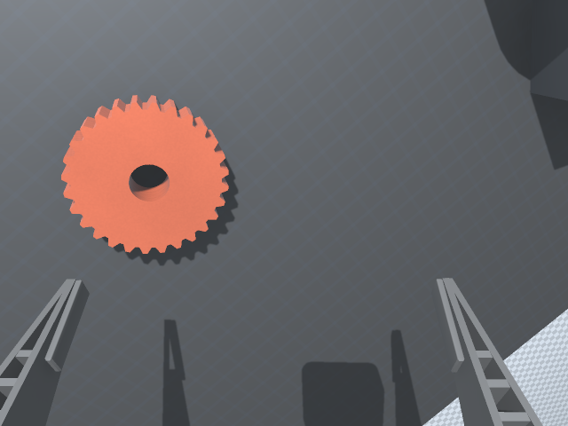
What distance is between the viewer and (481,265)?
0.762ft

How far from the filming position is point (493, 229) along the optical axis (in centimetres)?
22.4

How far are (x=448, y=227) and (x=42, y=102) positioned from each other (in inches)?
6.97

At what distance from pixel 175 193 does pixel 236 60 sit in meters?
0.052

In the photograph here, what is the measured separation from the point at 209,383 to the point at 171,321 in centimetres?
4.1

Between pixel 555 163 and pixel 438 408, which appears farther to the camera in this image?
pixel 438 408

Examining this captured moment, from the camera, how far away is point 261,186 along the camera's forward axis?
7.13 inches

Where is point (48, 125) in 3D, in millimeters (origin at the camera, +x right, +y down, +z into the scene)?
(-79, -29, 151)

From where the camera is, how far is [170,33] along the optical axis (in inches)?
5.91

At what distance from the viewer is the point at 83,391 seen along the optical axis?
0.646 ft

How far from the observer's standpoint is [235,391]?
0.221m

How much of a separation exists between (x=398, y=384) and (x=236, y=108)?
0.583 feet

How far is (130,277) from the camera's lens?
181 mm

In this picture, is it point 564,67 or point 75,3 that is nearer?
point 75,3

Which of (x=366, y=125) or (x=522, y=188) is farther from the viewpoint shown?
(x=522, y=188)

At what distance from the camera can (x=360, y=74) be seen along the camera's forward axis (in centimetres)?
17.4

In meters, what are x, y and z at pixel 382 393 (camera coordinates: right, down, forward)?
(0.054, 0.100, 0.250)
